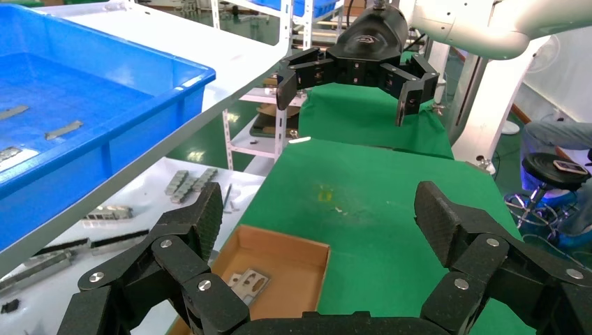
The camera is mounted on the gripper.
The distance between the lens and the surface at (89, 245) is seven hundred three millimetres.
The estimated depth of the surface at (479, 25) from the camera is five hundred four millimetres.
The surface at (266, 301) is farther from the camera than the surface at (364, 45) by one hundred eighty-seven millimetres.
The surface at (375, 119) appears at a camera distance of one thousand four hundred twenty-three millimetres.
Checking the surface at (537, 257) against the surface at (438, 183), the farther from the camera turns out to be the surface at (438, 183).
The surface at (266, 301) and the surface at (438, 183) are five hundred sixty-six millimetres apart.
